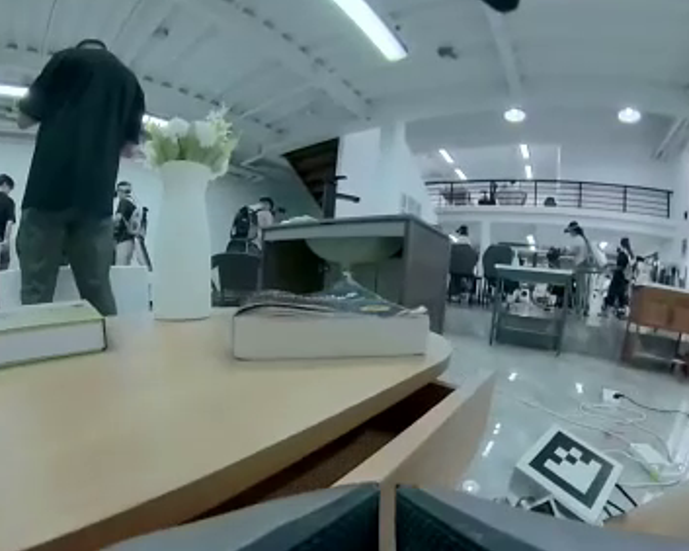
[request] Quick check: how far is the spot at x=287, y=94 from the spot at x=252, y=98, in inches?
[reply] That's roughly 22 inches.
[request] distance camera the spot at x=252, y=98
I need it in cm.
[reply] About 384 centimeters.
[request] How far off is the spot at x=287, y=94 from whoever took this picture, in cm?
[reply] I'd estimate 363 centimeters.
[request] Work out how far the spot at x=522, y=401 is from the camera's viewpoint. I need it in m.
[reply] I'd say 1.19 meters.
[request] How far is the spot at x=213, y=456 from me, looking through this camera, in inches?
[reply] That's 4 inches.
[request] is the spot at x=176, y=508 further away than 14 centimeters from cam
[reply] No.
